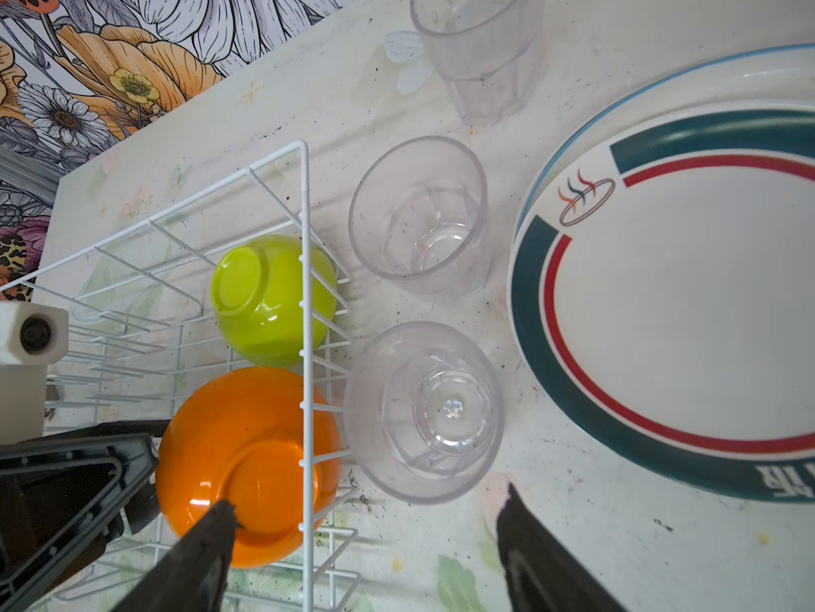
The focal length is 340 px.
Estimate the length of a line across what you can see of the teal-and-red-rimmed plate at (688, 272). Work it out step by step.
Real size: about 17.7 cm
Edges: (688, 109), (688, 482)
Apparent size = 482 - 109 = 373 px
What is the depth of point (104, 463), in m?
0.149
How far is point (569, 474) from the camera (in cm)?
21.2
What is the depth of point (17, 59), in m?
0.488
